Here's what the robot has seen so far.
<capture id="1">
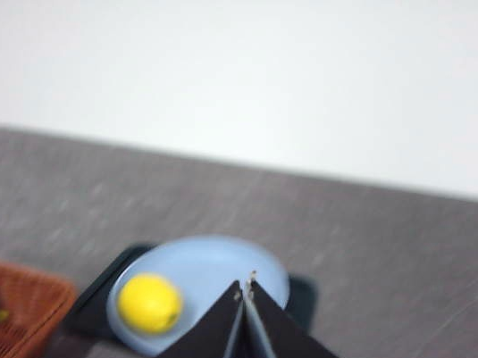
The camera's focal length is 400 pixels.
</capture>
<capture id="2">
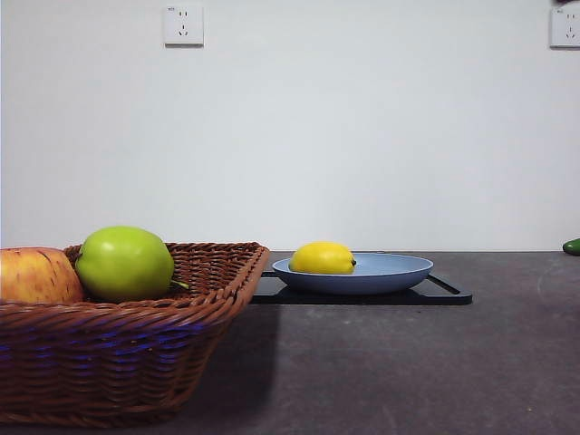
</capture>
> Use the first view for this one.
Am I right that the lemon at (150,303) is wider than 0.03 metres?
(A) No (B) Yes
B
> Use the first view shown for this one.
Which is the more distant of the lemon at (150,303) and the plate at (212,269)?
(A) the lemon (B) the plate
B
